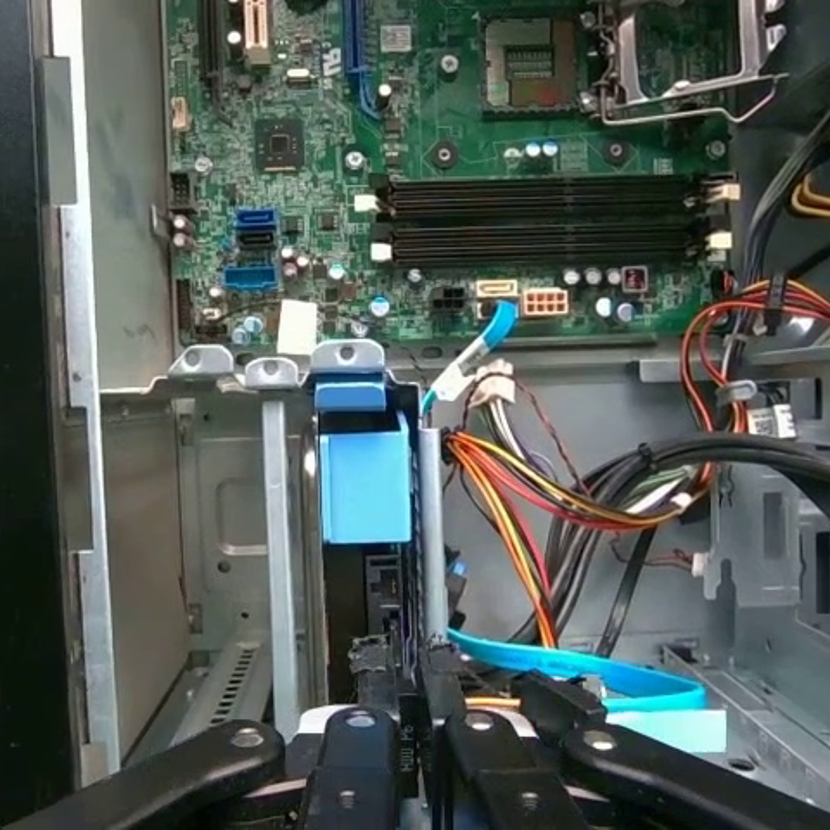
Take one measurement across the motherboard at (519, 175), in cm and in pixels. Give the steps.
Actual size ~ 23.5 cm
Edge pixels: (170, 175), (723, 175)
Size in pixels = 723 - 170 = 553 px
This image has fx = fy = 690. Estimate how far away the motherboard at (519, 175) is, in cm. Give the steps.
Depth = focal length * actual size / size in pixels = 690 * 23.5 / 553 = 29.3 cm
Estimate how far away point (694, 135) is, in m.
0.29
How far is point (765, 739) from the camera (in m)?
0.23
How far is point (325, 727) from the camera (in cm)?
11.4
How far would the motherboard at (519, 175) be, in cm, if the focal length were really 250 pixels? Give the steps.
Depth = focal length * actual size / size in pixels = 250 * 23.5 / 553 = 10.6 cm
